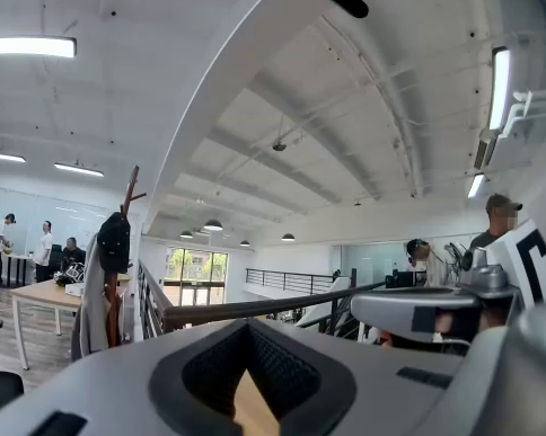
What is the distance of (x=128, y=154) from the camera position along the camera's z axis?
10.030 feet

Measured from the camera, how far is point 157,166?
3.686 metres

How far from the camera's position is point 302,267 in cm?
607.6

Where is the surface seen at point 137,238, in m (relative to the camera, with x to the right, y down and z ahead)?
(-3.858, 0.502, 3.891)

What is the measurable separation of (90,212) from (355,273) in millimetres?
7991

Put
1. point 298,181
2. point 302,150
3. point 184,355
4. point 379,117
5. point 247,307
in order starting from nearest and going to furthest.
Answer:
1. point 184,355
2. point 247,307
3. point 379,117
4. point 302,150
5. point 298,181

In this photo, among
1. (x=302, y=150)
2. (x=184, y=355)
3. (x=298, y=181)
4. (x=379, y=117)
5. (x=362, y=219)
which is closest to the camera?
(x=184, y=355)

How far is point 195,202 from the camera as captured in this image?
214.22 inches

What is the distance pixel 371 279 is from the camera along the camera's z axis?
540.4 centimetres

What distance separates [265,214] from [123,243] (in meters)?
6.153

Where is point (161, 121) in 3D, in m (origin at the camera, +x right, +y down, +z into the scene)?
(-1.905, -1.813, 2.472)

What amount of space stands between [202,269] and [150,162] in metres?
4.106

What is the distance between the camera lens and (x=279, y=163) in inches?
162.11

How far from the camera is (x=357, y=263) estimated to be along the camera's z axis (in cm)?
579.7

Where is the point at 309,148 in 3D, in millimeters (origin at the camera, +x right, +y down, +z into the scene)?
(798, -1495, 3573)

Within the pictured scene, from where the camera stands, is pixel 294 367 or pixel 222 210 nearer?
pixel 294 367

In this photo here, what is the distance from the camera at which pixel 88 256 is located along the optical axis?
513 millimetres

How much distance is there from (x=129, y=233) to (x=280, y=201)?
5363 millimetres

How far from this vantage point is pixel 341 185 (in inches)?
198.18

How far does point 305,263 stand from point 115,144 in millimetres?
6621

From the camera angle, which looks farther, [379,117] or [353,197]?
[353,197]

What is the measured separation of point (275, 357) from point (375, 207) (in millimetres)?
6426

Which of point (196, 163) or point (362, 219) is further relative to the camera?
point (362, 219)
